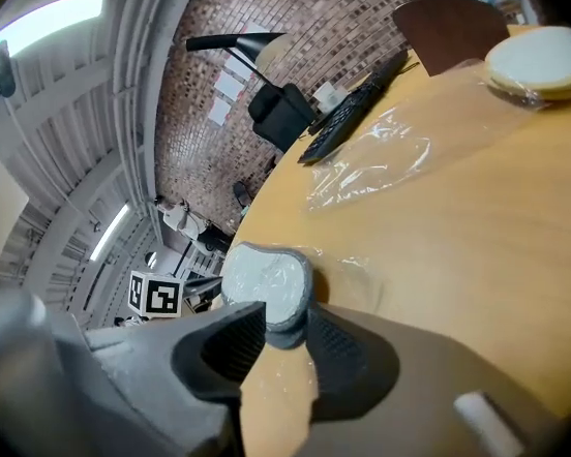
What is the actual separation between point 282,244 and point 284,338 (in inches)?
5.65

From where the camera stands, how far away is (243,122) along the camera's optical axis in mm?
1541

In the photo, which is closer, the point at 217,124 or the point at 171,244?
the point at 217,124

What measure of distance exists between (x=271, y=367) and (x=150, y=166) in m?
3.777

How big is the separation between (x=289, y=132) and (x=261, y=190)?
2.767 feet

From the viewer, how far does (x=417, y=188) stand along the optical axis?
10.6 centimetres

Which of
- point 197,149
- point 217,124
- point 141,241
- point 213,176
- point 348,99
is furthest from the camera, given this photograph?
point 141,241

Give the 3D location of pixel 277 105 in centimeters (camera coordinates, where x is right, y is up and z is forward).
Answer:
(-6.3, 99.4, 106.6)

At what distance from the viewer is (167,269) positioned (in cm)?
381.6

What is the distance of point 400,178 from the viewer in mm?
125

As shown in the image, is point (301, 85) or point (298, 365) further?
point (301, 85)

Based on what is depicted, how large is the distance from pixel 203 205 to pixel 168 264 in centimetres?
244.5

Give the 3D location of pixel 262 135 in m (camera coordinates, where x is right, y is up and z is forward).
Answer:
(-0.208, 0.824, 1.255)

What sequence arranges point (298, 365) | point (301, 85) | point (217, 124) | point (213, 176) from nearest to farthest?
point (298, 365)
point (301, 85)
point (217, 124)
point (213, 176)

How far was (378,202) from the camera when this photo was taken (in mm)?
137

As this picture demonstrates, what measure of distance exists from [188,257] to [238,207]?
224.0 cm

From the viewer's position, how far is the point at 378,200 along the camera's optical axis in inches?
5.41

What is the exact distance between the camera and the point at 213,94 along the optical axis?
1.289m

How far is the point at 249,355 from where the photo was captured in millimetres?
80

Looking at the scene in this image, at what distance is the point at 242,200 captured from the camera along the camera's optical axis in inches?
97.96

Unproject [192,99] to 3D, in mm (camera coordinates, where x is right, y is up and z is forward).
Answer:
(-1086, 1506, 1343)

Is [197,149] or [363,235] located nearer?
[363,235]

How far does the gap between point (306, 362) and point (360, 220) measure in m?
0.138
